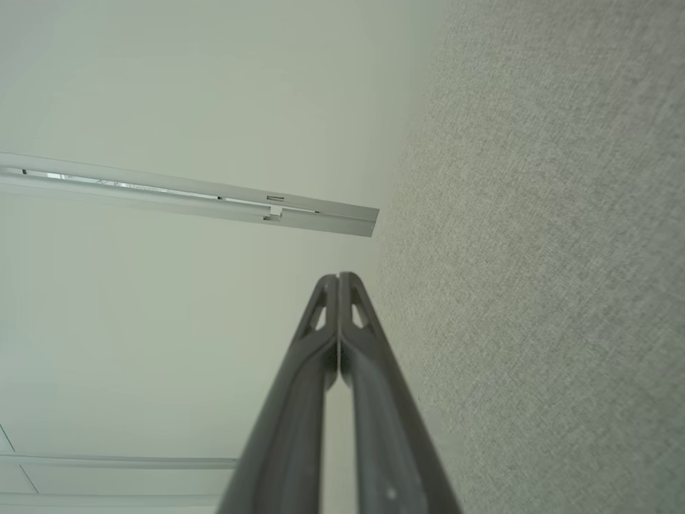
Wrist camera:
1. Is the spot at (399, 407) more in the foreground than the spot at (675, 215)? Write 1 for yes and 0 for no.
1
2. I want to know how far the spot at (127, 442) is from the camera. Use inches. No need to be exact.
42
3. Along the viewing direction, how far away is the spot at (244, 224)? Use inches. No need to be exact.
29
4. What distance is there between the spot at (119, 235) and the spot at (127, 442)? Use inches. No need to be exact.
29
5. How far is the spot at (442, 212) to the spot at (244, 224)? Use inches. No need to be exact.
22
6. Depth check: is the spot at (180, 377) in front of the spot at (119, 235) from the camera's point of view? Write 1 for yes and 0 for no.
0
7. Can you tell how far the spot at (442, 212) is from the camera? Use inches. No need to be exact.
10
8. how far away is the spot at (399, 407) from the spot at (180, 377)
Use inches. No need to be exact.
41
